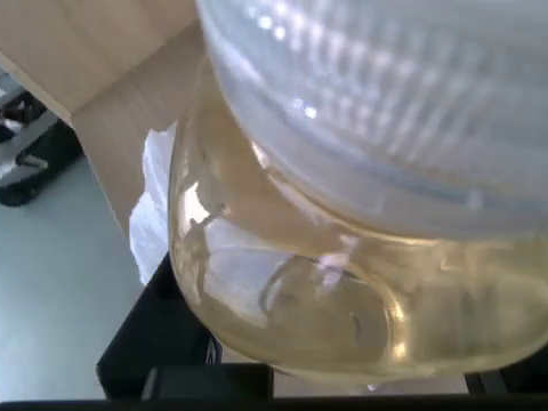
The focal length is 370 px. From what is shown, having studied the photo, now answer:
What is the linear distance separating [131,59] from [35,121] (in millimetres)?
1271

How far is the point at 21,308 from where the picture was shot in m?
1.534

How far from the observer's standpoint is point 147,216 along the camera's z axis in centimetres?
41.3

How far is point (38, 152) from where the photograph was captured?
168.4 cm

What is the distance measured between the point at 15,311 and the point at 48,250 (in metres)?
0.263

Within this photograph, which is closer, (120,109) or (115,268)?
(120,109)

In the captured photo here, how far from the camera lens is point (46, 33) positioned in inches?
24.59

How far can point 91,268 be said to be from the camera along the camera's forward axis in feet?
5.042

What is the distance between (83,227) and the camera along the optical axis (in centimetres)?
165.9

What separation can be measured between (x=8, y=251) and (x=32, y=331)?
1.475ft

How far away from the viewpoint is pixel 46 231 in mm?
1709

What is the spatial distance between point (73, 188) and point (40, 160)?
0.600 ft

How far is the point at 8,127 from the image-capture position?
1718 millimetres

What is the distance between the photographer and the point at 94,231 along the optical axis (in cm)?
163.2

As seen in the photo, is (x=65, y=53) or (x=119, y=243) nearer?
(x=65, y=53)

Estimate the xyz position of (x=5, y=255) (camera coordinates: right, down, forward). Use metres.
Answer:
(-1.190, 0.221, 1.708)

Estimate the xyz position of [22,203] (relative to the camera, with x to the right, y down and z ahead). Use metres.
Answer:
(-1.170, -0.008, 1.790)

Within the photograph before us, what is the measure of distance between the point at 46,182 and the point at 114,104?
1.338 meters

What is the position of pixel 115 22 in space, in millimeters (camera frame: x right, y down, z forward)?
(-276, -322, 665)

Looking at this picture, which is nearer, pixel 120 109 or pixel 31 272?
pixel 120 109

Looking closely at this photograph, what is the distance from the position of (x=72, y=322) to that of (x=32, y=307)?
21.9 cm
